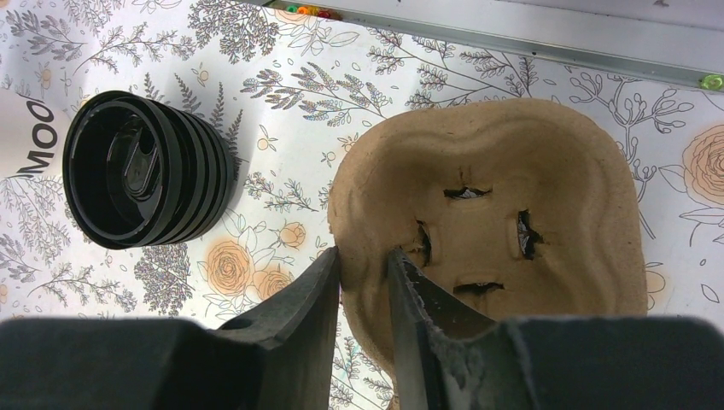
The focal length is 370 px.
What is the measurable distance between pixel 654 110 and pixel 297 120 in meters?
0.20

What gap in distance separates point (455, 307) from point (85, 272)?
34.1cm

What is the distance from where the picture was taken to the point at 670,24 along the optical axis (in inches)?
7.17

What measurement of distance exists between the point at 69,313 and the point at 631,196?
40.4 cm

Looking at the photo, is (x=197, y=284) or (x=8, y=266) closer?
(x=197, y=284)

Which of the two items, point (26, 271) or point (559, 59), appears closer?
point (559, 59)

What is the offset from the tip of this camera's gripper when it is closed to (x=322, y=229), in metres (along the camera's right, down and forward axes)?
(-0.027, -0.005, 0.089)

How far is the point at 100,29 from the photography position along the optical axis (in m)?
0.30

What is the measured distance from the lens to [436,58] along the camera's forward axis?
216 mm

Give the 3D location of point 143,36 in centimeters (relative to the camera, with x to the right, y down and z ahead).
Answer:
(-17.6, -13.7, 28.9)

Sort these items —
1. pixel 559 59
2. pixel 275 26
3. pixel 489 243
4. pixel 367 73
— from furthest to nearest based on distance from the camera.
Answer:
pixel 275 26, pixel 367 73, pixel 559 59, pixel 489 243

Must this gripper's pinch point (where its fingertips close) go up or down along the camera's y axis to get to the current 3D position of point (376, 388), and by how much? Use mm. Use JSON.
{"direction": "down", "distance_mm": 92}

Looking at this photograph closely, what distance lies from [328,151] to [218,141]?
2.83 inches

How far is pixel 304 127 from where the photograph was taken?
0.24 m

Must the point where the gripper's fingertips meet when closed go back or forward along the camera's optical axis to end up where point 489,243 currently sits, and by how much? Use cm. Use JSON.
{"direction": "forward", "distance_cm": 1.9}

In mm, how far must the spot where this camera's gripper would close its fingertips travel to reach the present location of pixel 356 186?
28

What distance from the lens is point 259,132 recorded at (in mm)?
254

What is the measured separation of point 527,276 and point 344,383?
0.447ft

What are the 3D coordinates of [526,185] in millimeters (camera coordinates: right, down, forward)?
(70, -10, 159)

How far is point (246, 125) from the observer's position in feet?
0.84

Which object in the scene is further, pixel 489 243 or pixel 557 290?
pixel 489 243

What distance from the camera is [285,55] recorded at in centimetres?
24.8

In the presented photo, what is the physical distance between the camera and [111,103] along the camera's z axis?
0.21 meters

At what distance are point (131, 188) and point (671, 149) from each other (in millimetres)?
299

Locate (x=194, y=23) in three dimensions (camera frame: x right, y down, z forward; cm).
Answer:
(-12.8, -13.9, 27.3)

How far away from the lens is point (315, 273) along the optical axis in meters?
0.11

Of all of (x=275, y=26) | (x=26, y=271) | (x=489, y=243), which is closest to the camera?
(x=489, y=243)
